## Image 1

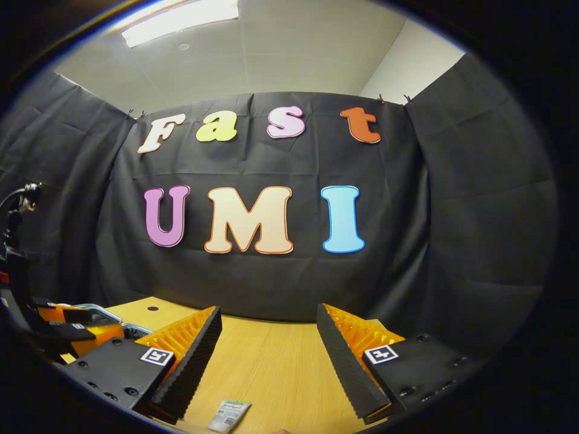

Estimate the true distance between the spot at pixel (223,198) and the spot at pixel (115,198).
Around 75.0 cm
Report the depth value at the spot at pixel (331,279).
Around 73.6 cm
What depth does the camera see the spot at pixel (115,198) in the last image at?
Around 78.9 cm
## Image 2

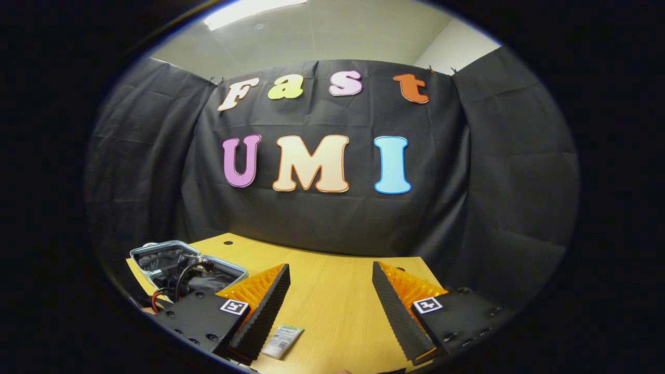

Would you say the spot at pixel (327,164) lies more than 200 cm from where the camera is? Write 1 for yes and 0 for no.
0
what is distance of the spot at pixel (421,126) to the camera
Around 72.3 cm
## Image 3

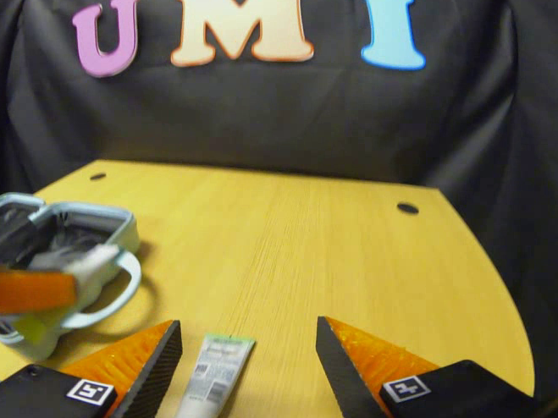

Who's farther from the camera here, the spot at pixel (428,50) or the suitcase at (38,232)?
The spot at pixel (428,50)
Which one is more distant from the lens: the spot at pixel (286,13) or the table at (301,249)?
The spot at pixel (286,13)
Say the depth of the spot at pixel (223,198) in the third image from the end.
Around 78.7 cm
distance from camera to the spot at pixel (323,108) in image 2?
Around 78.3 cm
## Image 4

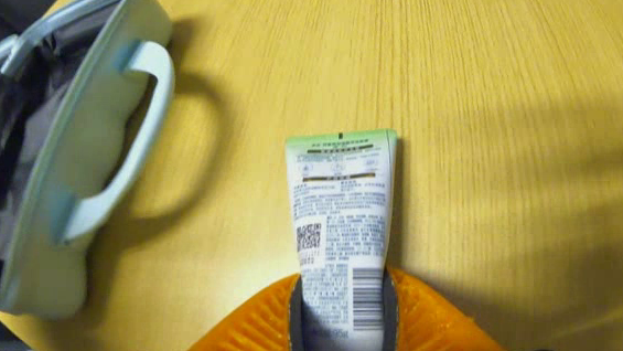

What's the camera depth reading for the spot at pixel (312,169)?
Around 15.8 cm
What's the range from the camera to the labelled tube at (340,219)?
Around 14.5 cm
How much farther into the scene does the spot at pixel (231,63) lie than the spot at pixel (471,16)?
Around 4.5 cm
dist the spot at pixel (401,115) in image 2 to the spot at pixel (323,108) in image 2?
Around 41.9 cm
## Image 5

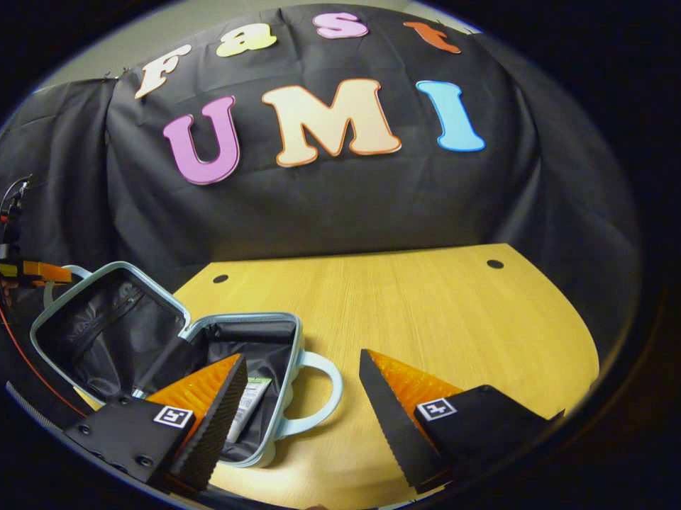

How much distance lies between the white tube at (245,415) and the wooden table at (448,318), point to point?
Around 41.0 cm
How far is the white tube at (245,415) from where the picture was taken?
Around 20.7 cm
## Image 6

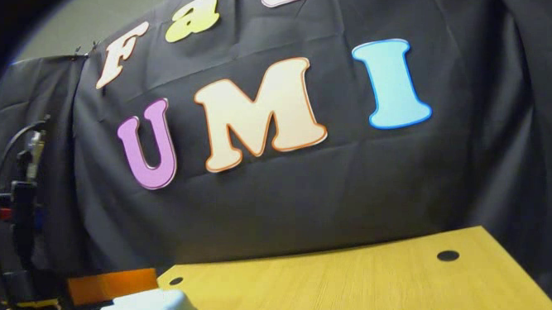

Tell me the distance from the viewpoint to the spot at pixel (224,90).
Around 80.5 cm
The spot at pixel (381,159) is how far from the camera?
Around 68.4 cm
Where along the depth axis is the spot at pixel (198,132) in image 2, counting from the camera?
Around 86.0 cm
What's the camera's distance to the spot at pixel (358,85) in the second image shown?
Around 76.2 cm
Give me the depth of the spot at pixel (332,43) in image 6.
Around 73.1 cm
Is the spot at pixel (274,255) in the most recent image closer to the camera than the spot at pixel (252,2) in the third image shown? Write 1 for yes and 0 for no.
0
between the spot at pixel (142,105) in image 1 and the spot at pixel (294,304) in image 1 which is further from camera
The spot at pixel (142,105) in image 1
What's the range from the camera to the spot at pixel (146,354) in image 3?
Around 10.0 cm
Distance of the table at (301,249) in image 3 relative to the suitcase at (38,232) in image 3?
Around 48.9 cm
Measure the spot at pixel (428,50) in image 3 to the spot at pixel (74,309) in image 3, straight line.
Around 95.7 cm
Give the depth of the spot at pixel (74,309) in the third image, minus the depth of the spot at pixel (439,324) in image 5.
-17.6 cm
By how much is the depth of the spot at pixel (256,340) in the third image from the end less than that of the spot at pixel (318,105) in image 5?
43.4 cm
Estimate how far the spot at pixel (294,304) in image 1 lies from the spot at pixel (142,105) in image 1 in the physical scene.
Around 330.9 cm
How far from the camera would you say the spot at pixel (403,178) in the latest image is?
Around 66.7 cm
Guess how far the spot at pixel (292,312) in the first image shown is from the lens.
Around 71.6 cm
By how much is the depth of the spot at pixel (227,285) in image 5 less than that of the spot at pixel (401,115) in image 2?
12.2 cm
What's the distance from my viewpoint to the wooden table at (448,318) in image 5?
Around 41.1 cm
